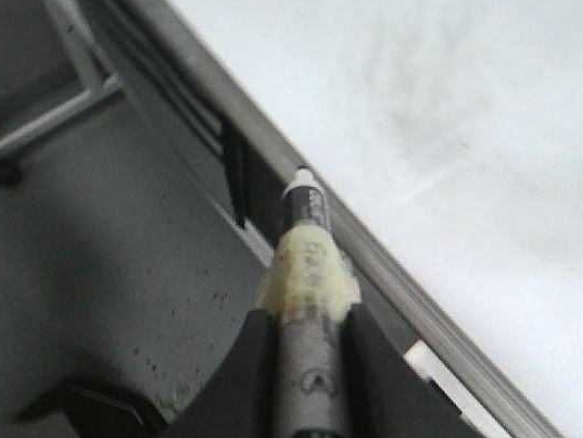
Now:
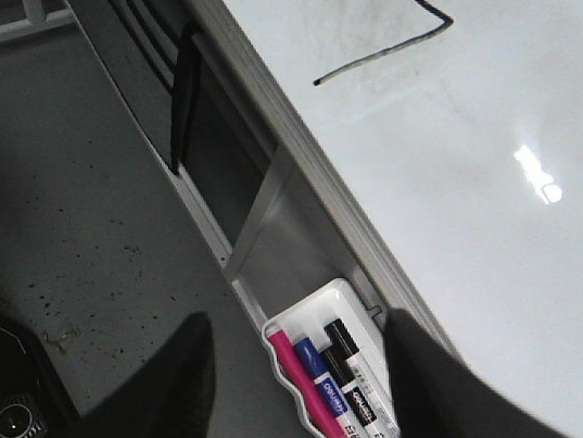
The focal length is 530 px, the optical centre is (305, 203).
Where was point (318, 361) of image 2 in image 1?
hidden
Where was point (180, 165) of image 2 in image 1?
[246, 219]
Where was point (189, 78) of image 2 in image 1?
[235, 148]
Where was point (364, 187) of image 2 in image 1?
[431, 272]
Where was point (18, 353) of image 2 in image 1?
[135, 422]
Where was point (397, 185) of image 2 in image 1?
[469, 267]
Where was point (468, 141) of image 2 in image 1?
[542, 212]
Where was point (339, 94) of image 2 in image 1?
[383, 174]
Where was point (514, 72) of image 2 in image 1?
[581, 128]
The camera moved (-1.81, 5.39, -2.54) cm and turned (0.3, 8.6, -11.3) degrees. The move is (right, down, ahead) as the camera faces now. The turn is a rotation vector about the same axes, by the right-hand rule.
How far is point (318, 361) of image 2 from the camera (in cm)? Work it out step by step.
Same point in image 1: hidden, so can't triangulate
Estimated depth ≈ 42.0 cm
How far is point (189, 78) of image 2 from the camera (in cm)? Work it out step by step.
Same point in image 1: (235, 148)
Lens distortion: small
Without the rotation = (235, 148) rotated by (-0.3, -8.6, 11.3) degrees = (165, 128)
Parallax in y = 128 − 78 = 50 px
Pixels from centre = 128 − 203 = -75 px
Depth = (focal length × move down − pixels from centre × move ahead) ÷ parallax = (530 × 5.39 − (-75) × (-2.54)) ÷ 50 = (2856.7 − 190.5) ÷ 50 = 2666.2 ÷ 50 = 53.3 cm
